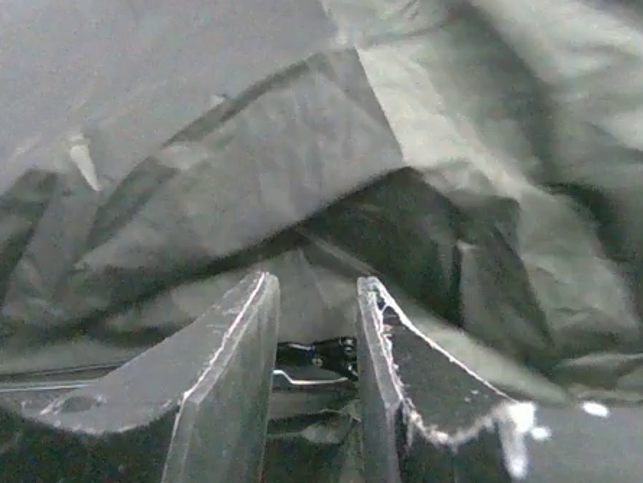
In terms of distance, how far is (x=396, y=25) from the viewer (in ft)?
0.561

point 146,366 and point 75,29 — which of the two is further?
point 75,29

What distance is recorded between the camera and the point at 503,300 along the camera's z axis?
0.535 feet

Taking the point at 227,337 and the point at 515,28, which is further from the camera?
the point at 515,28

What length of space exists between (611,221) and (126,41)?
15.0cm

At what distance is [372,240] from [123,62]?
9.3 cm

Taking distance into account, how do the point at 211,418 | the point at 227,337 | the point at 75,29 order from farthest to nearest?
the point at 75,29 > the point at 227,337 > the point at 211,418

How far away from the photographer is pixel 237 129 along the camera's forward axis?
163 mm

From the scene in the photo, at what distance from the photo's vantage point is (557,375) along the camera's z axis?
17.0 centimetres

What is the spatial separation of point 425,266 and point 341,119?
0.145 feet

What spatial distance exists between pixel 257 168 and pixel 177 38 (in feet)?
0.170

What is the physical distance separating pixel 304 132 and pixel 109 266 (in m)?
0.067

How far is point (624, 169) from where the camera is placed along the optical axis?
156mm

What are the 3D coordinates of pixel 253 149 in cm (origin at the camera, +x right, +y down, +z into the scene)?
(-1.8, -2.4, 16.3)

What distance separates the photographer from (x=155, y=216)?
0.555 feet

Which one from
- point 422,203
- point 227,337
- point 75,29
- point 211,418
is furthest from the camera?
point 75,29

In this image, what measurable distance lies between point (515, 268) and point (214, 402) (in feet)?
0.338

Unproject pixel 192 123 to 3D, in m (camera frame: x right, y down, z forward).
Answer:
(-0.034, -0.031, 0.164)

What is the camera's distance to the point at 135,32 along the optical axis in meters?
0.191

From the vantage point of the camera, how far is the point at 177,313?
7.08 inches

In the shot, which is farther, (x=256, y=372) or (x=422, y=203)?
(x=422, y=203)

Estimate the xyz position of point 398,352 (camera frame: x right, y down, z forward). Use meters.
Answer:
(0.012, 0.017, 0.094)

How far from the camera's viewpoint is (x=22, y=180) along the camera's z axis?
0.572 feet
